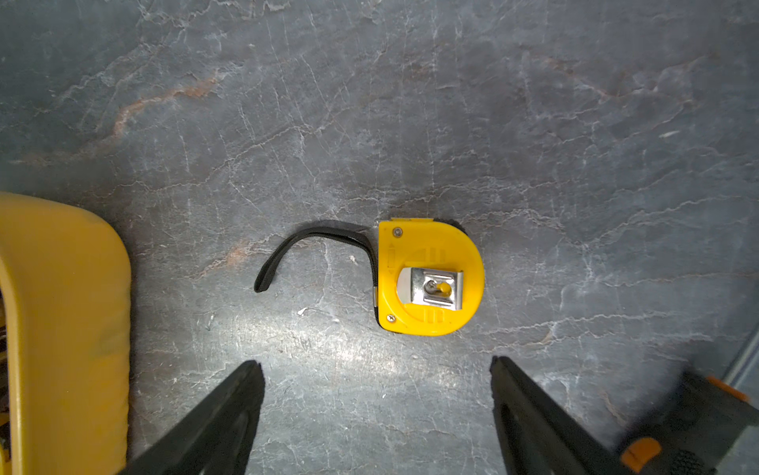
Question: how far left-right is the loose yellow tape near (429, 278) relative to the hand
Roughly is fine.
Answer: Estimate: 3 cm to the right.

Question: What is the depth gap between the gripper fingertips and the loose yellow tape near (429, 278), along the approach direction only? Roughly is fine.
Answer: Looks like 5 cm.

